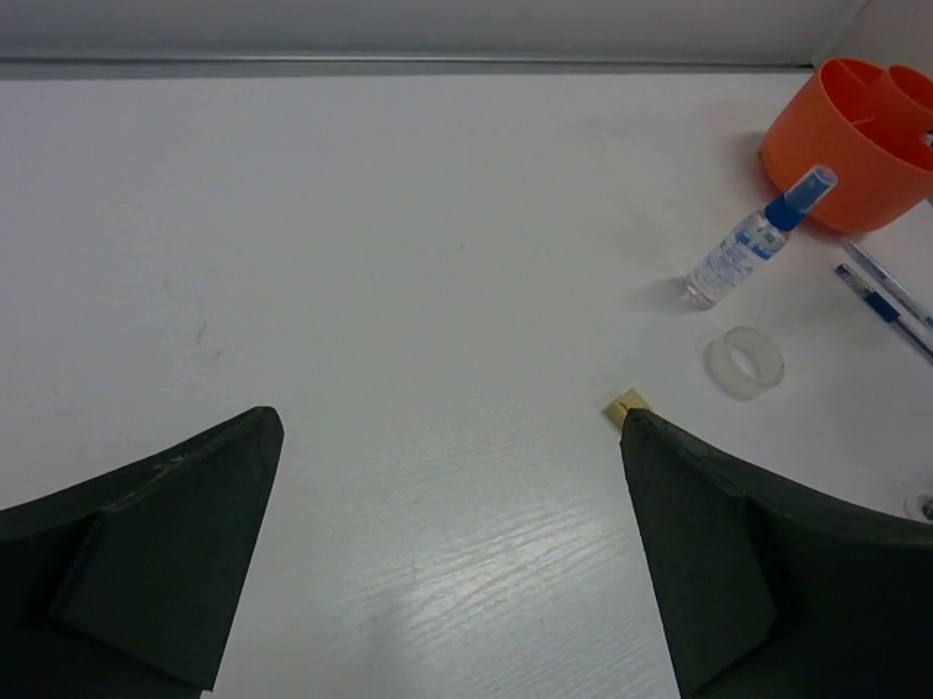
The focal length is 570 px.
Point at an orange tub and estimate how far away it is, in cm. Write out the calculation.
Pixel: (860, 117)
Edge pixels: (846, 58), (846, 233)
Apparent span = 233 - 58 = 175 px
Actual span ≈ 15.7 cm
Depth = focal length * actual span / apparent span = 570 * 15.7 / 175 = 51.1 cm
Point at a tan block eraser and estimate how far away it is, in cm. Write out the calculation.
Pixel: (630, 396)
Edge pixels: (611, 420), (642, 396)
Apparent span = sqrt((642 - 611)^2 + (420 - 396)^2) = 39 px
Actual span ≈ 2.6 cm
Depth = focal length * actual span / apparent span = 570 * 2.6 / 39 = 38.0 cm
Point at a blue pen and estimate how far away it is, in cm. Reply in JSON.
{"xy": [876, 302], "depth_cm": 49.6}
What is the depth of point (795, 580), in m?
0.072
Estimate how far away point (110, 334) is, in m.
0.301
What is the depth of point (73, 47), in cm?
41.4
